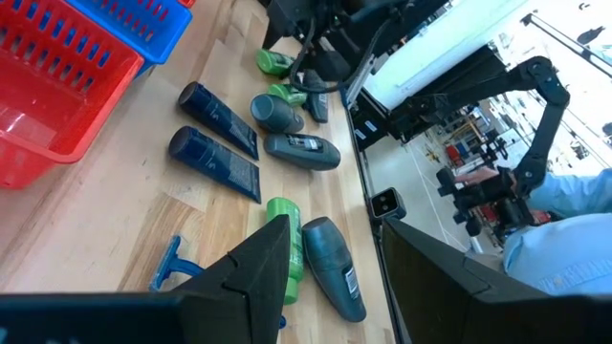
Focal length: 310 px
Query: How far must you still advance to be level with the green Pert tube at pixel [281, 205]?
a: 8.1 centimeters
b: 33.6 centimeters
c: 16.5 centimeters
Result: c: 16.5 centimeters
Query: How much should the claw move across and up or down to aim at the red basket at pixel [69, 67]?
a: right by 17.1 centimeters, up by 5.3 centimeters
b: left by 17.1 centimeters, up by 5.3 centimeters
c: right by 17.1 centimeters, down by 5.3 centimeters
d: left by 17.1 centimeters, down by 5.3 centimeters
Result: b: left by 17.1 centimeters, up by 5.3 centimeters
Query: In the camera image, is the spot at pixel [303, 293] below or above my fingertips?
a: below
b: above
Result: a: below
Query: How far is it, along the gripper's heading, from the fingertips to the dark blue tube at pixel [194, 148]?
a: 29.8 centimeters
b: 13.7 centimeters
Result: b: 13.7 centimeters
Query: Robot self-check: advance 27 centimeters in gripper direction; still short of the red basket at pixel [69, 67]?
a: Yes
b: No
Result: b: No
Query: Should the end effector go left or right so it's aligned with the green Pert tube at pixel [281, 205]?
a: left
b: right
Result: a: left
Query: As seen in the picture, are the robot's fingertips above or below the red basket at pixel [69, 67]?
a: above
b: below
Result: b: below
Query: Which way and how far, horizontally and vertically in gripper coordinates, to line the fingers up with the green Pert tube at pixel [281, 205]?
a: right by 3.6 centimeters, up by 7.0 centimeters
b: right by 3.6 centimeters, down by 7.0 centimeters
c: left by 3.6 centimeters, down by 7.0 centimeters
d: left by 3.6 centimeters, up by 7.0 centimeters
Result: c: left by 3.6 centimeters, down by 7.0 centimeters
